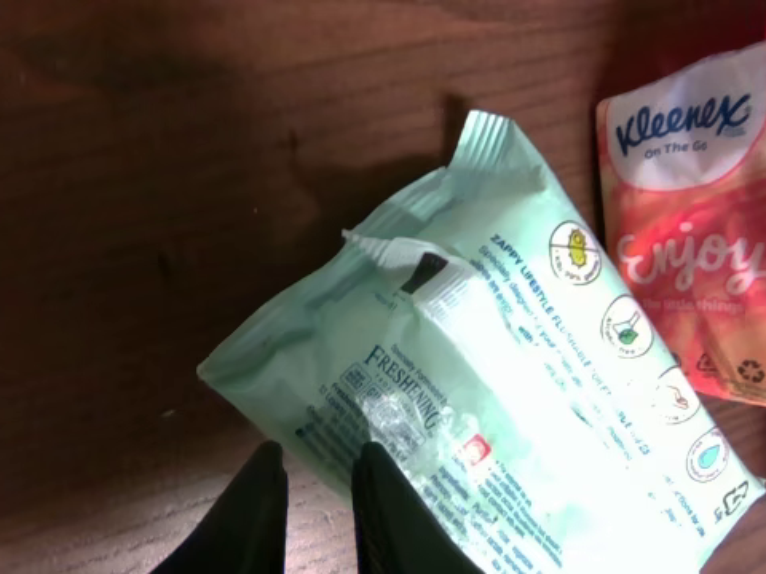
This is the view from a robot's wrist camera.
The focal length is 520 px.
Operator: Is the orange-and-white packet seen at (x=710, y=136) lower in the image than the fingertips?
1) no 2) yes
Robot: 1
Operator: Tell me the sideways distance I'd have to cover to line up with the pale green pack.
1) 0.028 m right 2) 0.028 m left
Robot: 1
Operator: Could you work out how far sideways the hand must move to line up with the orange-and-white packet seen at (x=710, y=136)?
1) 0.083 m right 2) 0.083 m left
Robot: 1
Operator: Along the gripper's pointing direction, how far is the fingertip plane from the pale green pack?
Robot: 0.011 m
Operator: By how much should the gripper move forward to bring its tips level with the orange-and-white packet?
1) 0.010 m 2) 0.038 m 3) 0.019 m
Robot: 2
